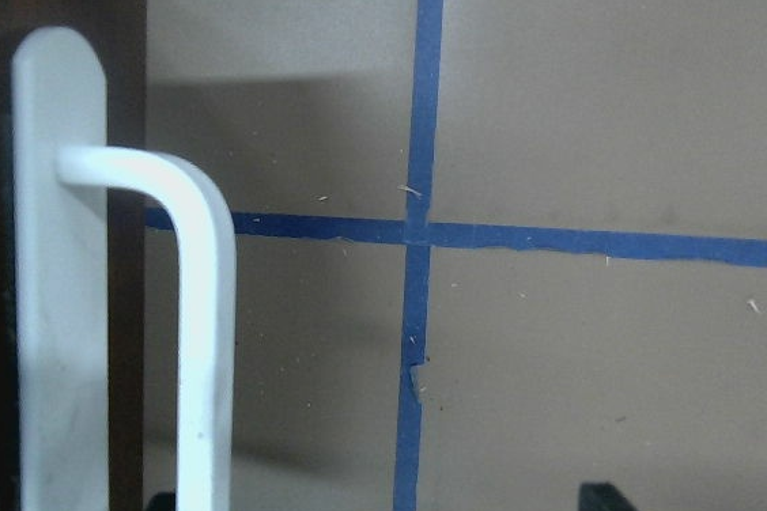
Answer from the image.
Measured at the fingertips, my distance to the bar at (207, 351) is 66 mm.
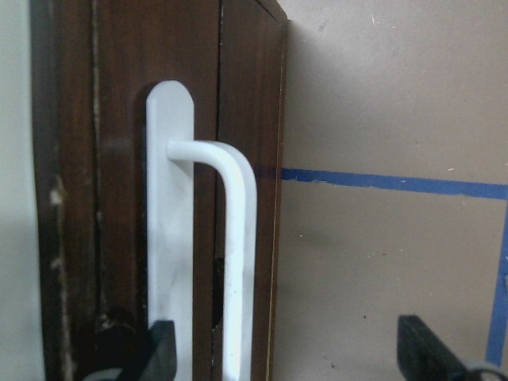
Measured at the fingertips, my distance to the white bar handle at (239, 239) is 54 mm.
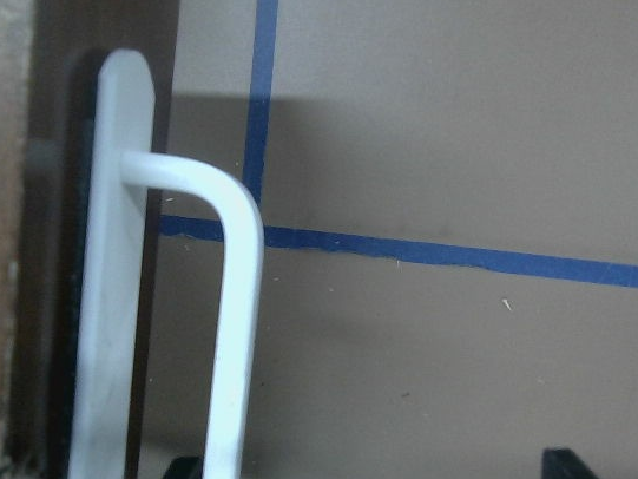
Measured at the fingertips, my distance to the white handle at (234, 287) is 70 mm.
